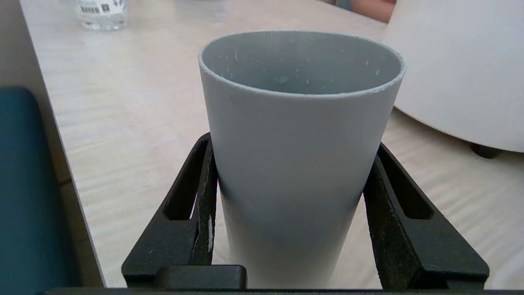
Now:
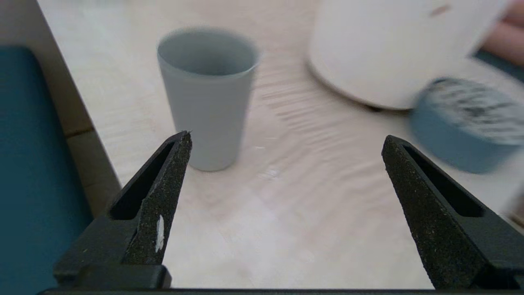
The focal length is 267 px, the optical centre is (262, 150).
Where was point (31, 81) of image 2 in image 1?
[22, 124]
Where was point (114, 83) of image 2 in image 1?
[116, 128]
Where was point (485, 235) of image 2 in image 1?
on the gripper
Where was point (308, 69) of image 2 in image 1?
hidden
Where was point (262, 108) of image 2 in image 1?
hidden
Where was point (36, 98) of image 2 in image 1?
[25, 143]
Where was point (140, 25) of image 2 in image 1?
[152, 54]
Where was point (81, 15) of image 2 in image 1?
[80, 45]
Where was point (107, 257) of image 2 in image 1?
on the gripper
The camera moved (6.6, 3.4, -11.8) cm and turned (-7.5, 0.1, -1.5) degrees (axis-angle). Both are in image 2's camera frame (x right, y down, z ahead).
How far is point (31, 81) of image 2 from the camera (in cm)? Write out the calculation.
In image 1: (22, 124)
Lens distortion: small
Corrected for the turn = (22, 124) rotated by (7.5, -0.1, 1.5) degrees = (17, 81)
Shift in x = 17 − 31 = -14 px
Pixels from centre = 17 − 262 = -245 px
Depth = (focal length × move right − pixels from centre × move ahead) / shift = (267 × 6.6 − (-245) × (-11.8)) / (-14) = (1762.2 − 2891) / (-14) = -1128.8 / (-14) = 80.6 cm
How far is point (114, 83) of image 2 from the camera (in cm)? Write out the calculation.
In image 1: (116, 128)
Lens distortion: small
Corrected for the turn = (116, 128) rotated by (7.5, -0.1, 1.5) degrees = (113, 88)
Shift in y = 88 − 83 = 5 px, too small to triangulate
Estimated depth ≈ 36.3 cm
